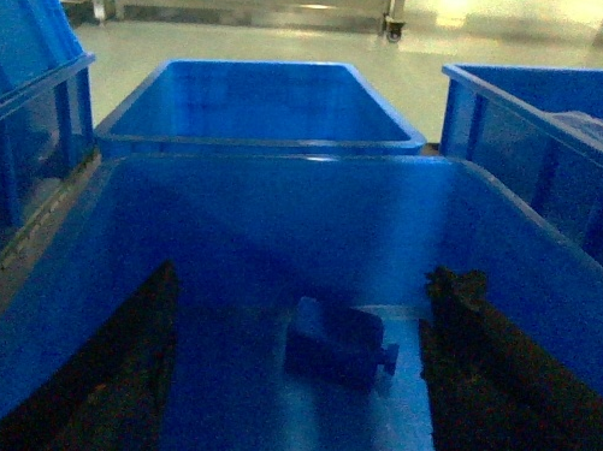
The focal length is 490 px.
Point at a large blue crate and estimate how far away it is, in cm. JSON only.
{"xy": [195, 107], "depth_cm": 86.0}
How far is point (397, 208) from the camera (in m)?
0.438
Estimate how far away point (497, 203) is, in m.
0.369
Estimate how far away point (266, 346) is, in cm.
43.0
